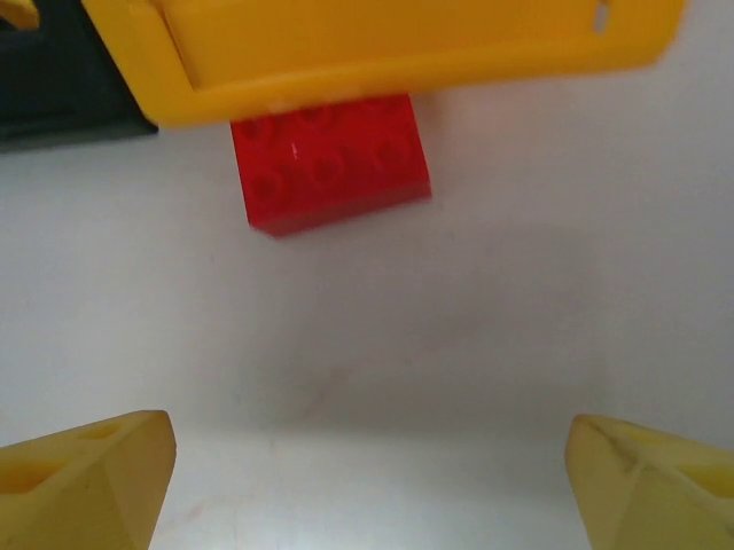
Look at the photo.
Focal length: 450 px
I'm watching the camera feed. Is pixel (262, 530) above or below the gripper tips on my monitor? below
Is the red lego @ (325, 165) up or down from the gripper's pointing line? up
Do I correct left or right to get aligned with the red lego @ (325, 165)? left
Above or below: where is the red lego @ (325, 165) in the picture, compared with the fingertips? above
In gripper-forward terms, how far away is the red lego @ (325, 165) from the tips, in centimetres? around 4.4 cm
